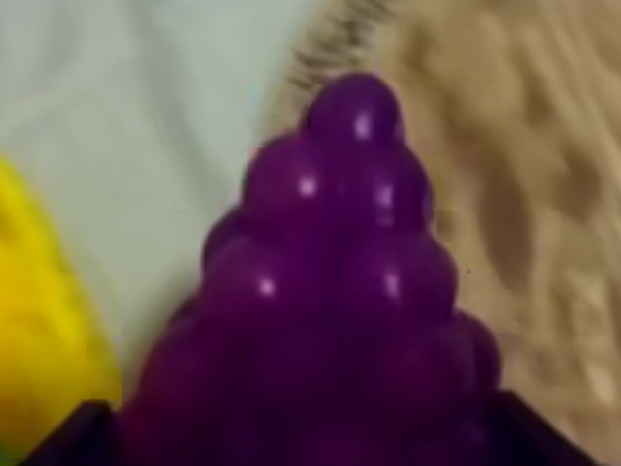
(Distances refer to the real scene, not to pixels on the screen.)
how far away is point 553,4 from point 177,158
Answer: 8.1 inches
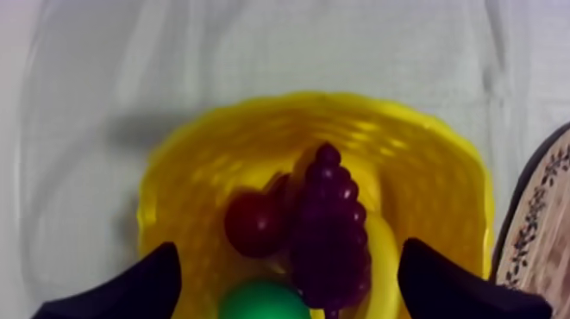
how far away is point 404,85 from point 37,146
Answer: 15.2 inches
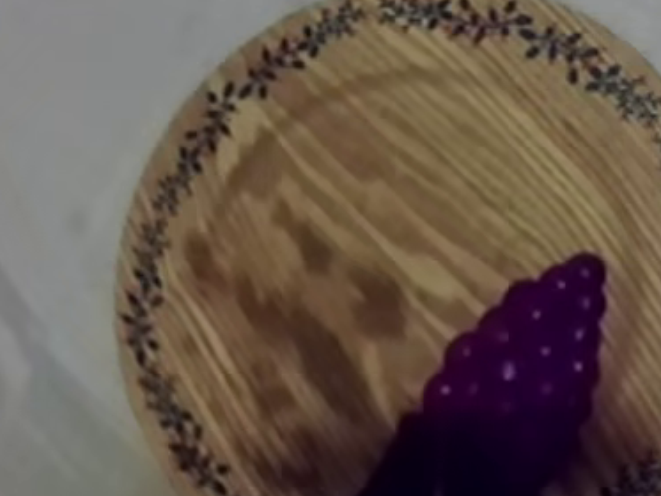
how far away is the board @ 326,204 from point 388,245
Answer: 1.6 inches
